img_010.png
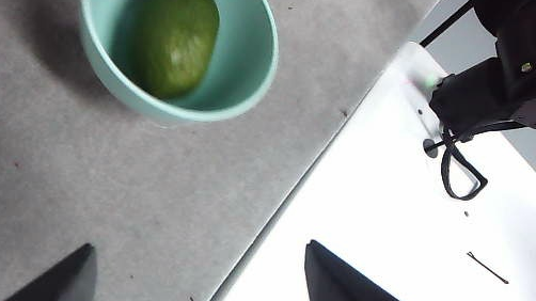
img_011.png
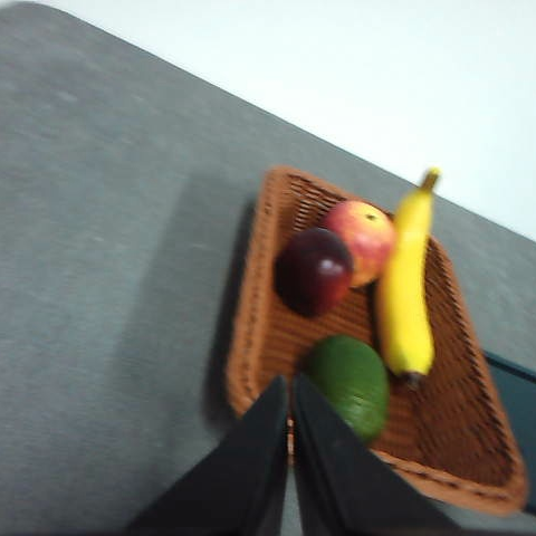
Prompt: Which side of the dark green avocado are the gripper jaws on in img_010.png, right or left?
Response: Right.

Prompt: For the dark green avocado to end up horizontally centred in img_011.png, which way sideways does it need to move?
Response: Left.

